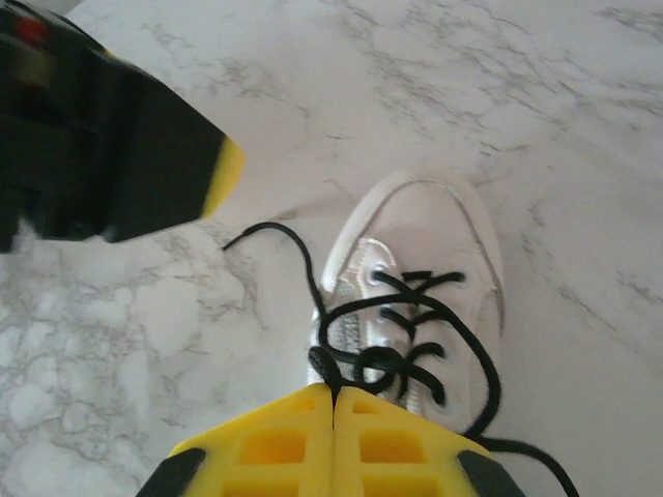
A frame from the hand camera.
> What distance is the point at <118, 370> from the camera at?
245 mm
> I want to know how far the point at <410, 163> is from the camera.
270 mm
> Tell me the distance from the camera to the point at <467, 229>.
184 mm
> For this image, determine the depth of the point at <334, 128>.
301 mm
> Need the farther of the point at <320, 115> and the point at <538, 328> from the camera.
The point at <320, 115>
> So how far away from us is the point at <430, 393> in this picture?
139 mm
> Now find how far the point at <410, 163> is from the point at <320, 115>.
86 mm
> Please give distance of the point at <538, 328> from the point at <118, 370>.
238 mm
